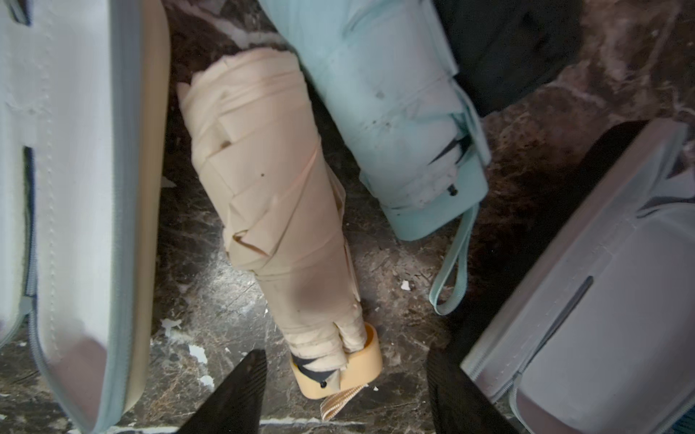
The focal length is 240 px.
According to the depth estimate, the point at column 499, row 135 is 15 cm from the camera.
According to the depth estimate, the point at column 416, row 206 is 11 cm from the camera.
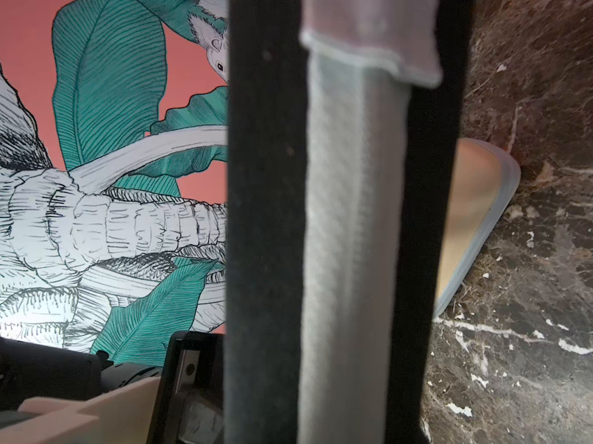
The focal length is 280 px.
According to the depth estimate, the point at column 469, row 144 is 24 cm from the camera.
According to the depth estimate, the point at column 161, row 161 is 63 cm from the camera.
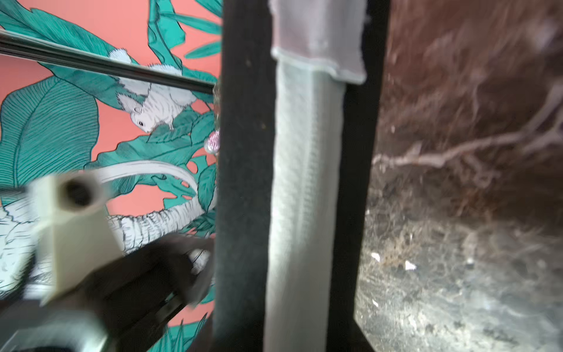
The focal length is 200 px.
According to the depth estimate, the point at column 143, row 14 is 48 cm from the camera.
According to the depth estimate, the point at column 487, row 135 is 12 cm from the camera.
